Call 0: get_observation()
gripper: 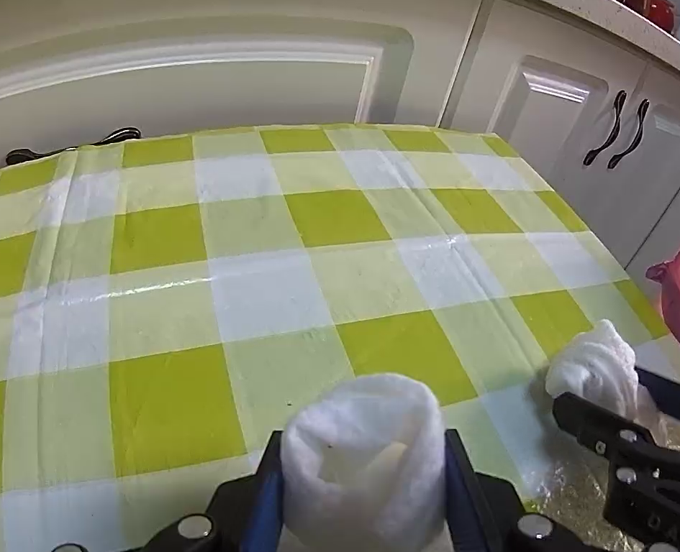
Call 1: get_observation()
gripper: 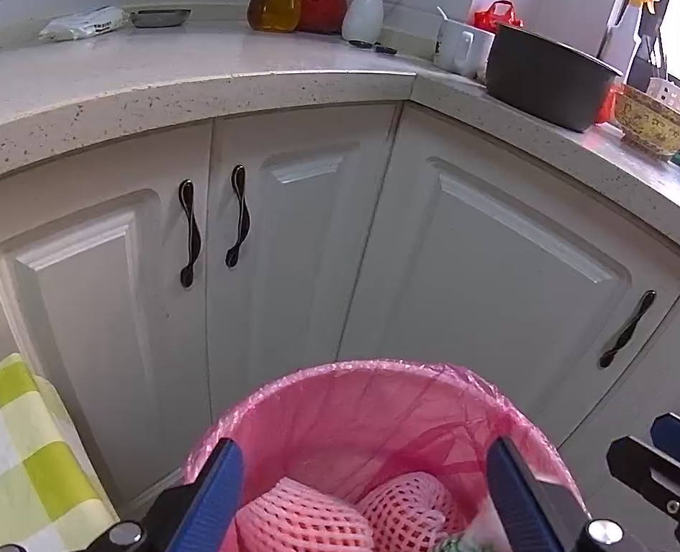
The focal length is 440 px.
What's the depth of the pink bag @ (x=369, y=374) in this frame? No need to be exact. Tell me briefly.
Looks like 0.29 metres.
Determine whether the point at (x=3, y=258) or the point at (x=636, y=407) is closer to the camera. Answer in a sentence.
It's the point at (x=3, y=258).
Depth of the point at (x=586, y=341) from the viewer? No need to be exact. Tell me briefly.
Around 0.53 metres.
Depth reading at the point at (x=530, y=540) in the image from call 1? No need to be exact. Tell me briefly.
0.08 metres.
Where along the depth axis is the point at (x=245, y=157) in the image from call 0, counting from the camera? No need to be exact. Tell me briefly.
0.33 metres, roughly.
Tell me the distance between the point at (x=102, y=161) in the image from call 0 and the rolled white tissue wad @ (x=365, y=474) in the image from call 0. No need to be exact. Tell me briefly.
Somewhere around 0.31 metres.
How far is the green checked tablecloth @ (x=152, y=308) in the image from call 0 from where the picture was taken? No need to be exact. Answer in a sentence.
The camera is 0.21 metres from the green checked tablecloth @ (x=152, y=308) in the image from call 0.
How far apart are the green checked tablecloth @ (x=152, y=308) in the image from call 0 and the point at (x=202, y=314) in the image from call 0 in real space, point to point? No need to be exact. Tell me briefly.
roughly 0.03 metres
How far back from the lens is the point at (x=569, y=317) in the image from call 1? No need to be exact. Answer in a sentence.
Its depth is about 0.53 metres.
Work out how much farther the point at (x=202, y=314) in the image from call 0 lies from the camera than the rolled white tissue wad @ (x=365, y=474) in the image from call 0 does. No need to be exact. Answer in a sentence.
The gap is 0.11 metres.
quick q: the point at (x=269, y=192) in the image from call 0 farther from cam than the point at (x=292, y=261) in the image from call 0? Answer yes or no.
yes
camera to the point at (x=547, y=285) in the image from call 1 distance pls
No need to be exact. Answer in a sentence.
It's about 0.54 metres away.
